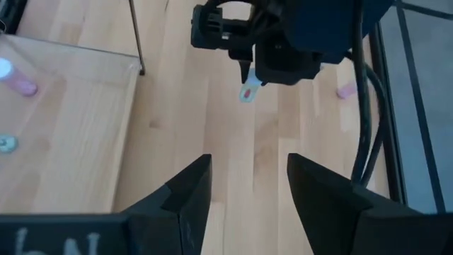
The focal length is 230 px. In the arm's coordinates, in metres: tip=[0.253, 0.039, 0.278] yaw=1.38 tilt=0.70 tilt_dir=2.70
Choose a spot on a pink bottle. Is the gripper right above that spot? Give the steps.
Pink bottle: pixel (13, 78)
Going straight down, the gripper lands at: (196, 190)
Offset right in the picture ≈ -0.237 m
Offset up in the picture ≈ 0.125 m
Picture right, in the arm's axes = (cos(yaw), sin(yaw)) = (cos(1.38), sin(1.38)) = (0.190, 0.982)
Picture up, in the arm's axes = (-sin(yaw), cos(yaw)) = (-0.982, 0.190)
Move = offset right × picture right + offset up × picture up = -0.237 × (0.190, 0.982) + 0.125 × (-0.982, 0.190) = (-0.168, -0.209) m
New position = tip + move = (0.253, 0.039) + (-0.168, -0.209) = (0.085, -0.170) m
Length of the move = √((-0.168)² + (-0.209)²) = 0.268 m
Lined up (within 0.02 m)? 0.268 ≥ 0.02, so no
